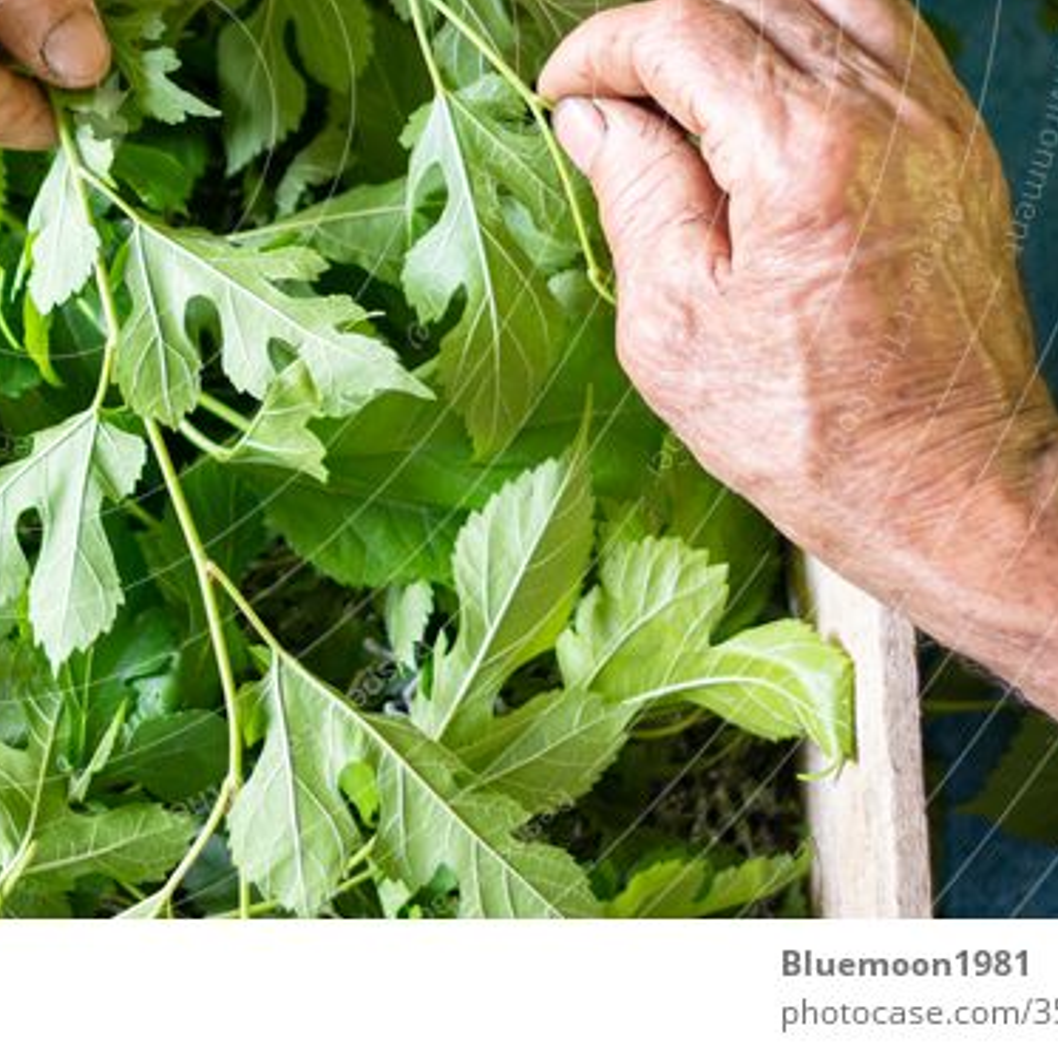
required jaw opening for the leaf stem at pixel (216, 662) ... 0.003 meters.
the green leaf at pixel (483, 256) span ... 0.100 meters.
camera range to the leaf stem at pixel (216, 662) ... 0.867 meters.
